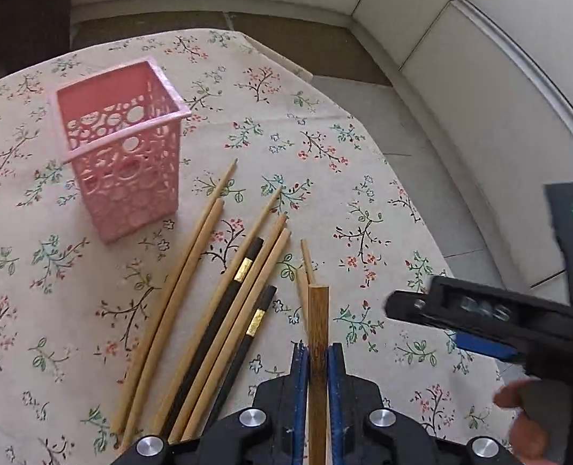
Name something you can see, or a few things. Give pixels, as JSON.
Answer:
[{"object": "dark-brown chopstick", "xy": [319, 320]}]

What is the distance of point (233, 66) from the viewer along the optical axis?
366mm

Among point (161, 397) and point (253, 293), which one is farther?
point (253, 293)

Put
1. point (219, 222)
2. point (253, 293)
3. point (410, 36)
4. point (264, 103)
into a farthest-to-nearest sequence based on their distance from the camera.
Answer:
point (410, 36) → point (264, 103) → point (219, 222) → point (253, 293)

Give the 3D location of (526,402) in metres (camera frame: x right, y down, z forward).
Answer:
(0.121, 0.084, 0.118)

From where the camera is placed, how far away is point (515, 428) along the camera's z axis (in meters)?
0.12

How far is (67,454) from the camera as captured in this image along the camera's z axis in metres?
0.14

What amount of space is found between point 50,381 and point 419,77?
104.0cm

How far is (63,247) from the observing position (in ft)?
0.70

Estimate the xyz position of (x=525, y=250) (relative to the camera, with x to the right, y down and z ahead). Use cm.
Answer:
(54.5, 2.6, 61.5)

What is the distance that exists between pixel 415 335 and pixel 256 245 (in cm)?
15.5

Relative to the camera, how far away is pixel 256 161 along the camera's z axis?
0.31 m

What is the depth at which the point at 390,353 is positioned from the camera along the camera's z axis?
0.25 meters

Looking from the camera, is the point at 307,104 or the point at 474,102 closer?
the point at 307,104

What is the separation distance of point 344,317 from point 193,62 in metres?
0.33

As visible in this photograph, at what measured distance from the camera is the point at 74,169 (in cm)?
15.2

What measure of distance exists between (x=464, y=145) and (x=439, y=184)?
0.13m

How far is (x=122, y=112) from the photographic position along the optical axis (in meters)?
0.21
